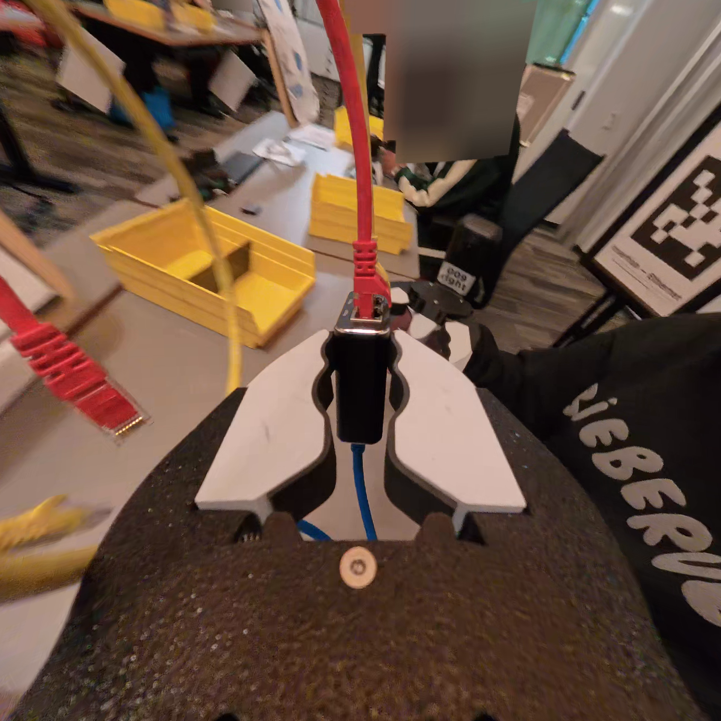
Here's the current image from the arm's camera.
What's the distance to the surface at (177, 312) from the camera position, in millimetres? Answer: approx. 535 millimetres
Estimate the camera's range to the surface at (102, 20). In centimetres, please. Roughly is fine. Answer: approx. 212 centimetres
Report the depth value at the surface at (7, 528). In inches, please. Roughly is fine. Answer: approx. 9 inches
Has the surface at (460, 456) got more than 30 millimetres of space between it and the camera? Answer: yes
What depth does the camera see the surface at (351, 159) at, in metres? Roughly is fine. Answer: approx. 1.35 metres
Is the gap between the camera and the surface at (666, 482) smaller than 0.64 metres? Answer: yes
